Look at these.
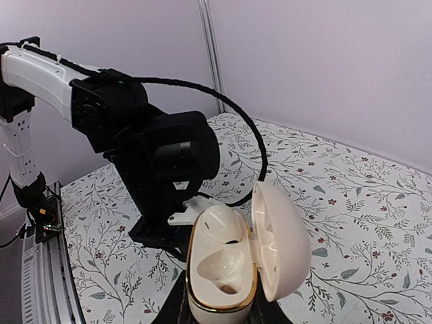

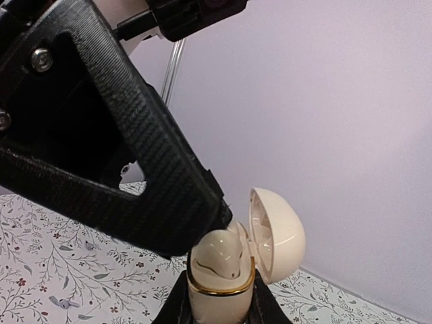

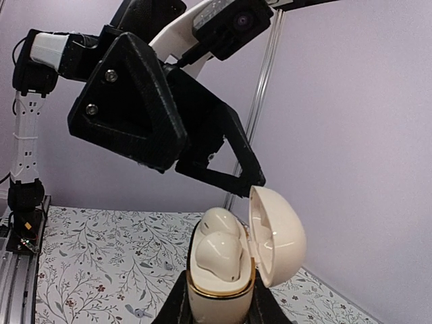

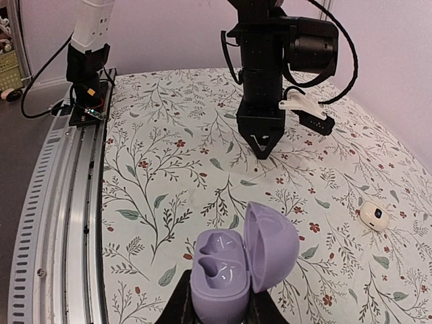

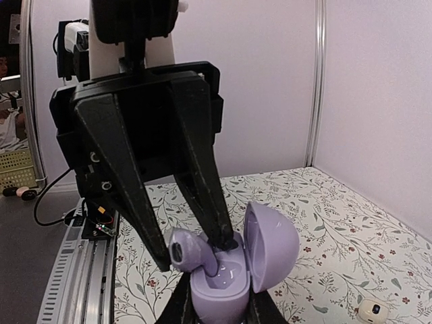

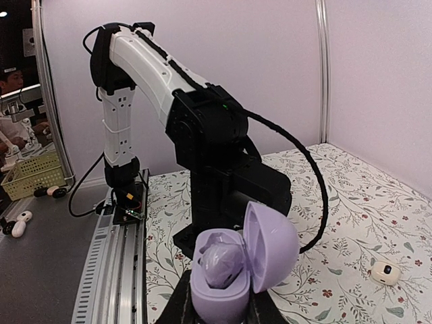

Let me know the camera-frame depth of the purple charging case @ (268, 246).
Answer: Approximately 6.4 cm.
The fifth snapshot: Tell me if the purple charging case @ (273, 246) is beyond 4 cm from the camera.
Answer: Yes
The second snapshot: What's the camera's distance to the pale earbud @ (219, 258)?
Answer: 6.1 cm.
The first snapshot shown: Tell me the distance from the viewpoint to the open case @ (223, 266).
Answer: Its depth is about 7.1 cm.
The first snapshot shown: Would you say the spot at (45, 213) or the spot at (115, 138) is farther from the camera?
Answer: The spot at (45, 213), I'd say.
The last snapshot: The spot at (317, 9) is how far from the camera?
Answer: Its depth is about 71.3 cm.
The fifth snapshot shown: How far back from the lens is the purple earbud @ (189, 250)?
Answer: Depth: 7.1 cm.
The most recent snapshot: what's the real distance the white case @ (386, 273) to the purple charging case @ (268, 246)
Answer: Around 36.1 cm, point to point.
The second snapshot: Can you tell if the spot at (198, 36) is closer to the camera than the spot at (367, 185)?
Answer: No
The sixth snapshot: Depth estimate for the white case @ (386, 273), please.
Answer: It's roughly 26.7 cm from the lens.
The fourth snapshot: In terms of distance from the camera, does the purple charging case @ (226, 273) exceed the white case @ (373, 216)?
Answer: No
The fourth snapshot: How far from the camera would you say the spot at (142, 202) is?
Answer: 29.7 cm.
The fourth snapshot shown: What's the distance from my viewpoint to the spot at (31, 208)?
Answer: I'd estimate 25.7 cm.
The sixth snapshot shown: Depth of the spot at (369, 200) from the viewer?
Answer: Estimated at 48.6 cm.
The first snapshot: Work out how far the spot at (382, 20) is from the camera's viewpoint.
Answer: Somewhere near 36.1 cm.
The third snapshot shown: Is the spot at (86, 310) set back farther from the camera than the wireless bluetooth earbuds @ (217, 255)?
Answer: Yes
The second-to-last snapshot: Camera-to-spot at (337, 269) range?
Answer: About 36.6 cm.
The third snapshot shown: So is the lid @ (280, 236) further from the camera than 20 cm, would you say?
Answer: No
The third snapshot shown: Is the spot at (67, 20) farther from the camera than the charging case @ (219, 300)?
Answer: Yes
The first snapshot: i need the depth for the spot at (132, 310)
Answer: Estimated at 27.5 cm.
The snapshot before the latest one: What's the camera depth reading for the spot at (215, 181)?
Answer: Depth: 8.8 cm.
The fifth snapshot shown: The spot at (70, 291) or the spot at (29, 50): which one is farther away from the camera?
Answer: That's the spot at (29, 50).
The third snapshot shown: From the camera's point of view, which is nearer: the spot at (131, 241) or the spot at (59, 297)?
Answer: Pretty sure it's the spot at (59, 297).
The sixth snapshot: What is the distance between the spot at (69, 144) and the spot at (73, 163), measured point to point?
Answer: It's about 7.2 cm.
